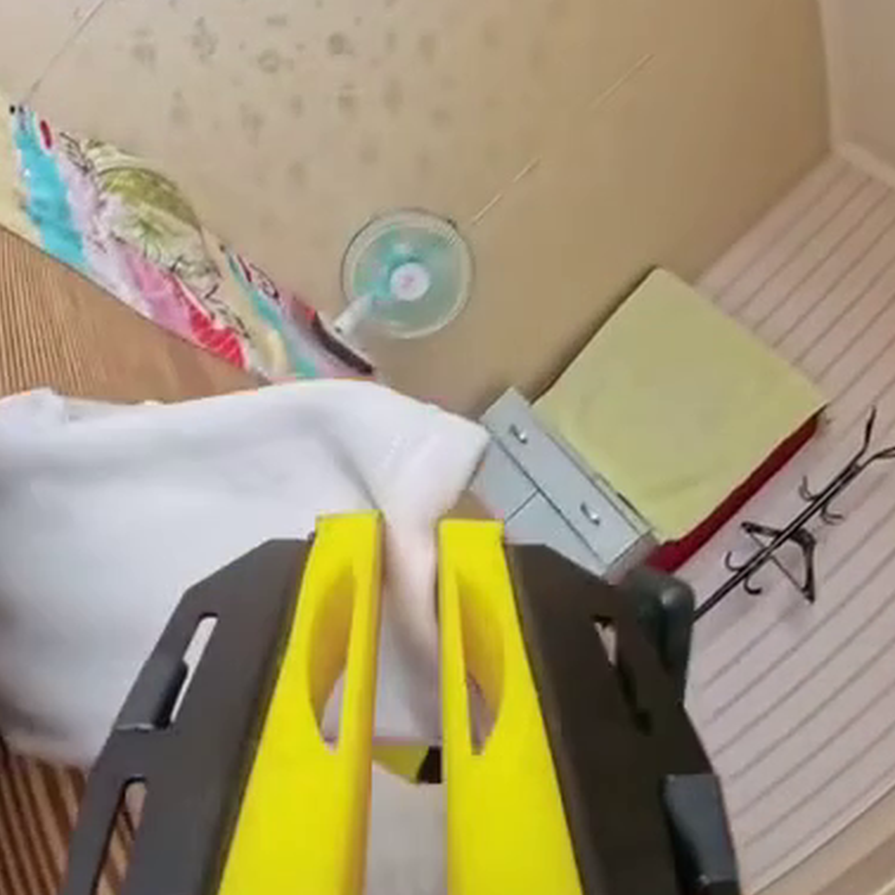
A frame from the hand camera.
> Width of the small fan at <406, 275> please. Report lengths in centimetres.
34.5 cm
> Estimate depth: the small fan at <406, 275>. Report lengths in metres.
Around 1.709 m.
